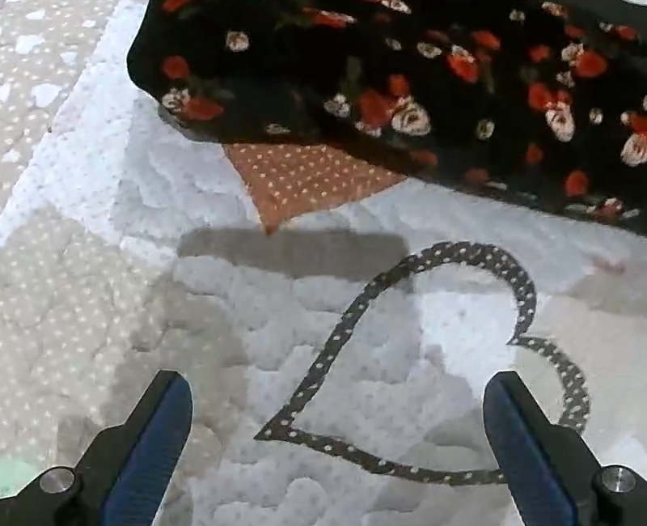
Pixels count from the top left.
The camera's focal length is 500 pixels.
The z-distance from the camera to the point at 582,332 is 200 millimetres.
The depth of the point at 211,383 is 159 millimetres.
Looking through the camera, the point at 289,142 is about 217 millimetres away.
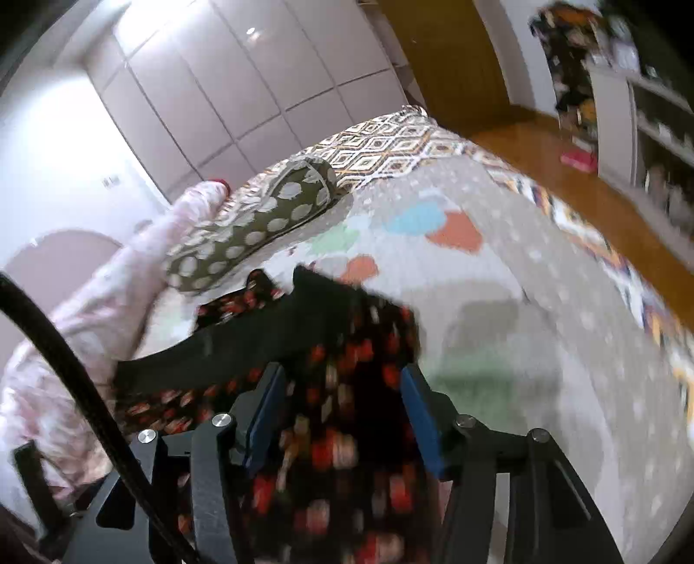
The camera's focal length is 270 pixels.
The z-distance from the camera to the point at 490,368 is 187 millimetres.
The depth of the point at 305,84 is 1433 millimetres.
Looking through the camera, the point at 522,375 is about 168 millimetres away.
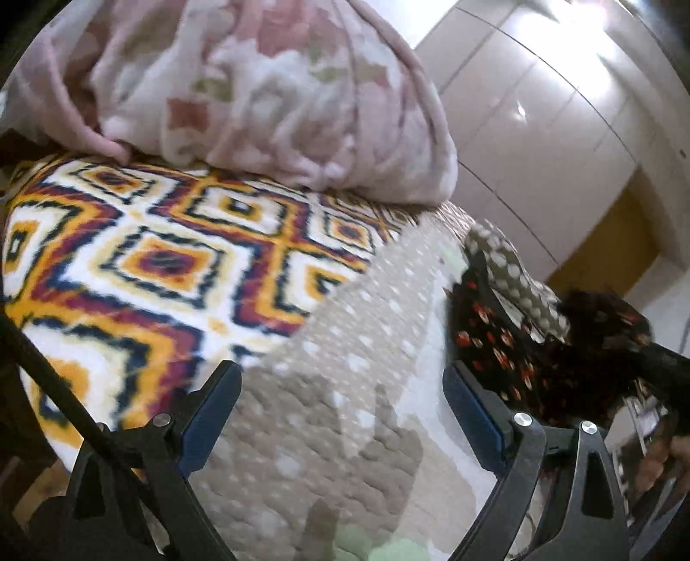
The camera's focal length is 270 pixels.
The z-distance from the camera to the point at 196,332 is 142 millimetres.
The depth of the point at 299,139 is 287 millimetres.
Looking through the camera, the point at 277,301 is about 201 millimetres away.
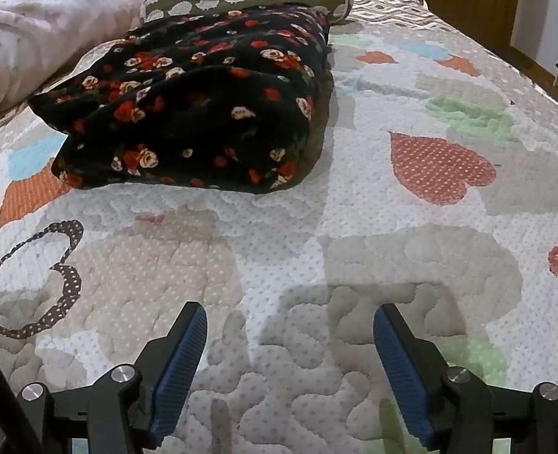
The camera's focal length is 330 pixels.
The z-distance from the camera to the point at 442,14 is 2194 millimetres.
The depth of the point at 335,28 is 565 millimetres.
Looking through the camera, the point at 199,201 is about 225 millimetres away.
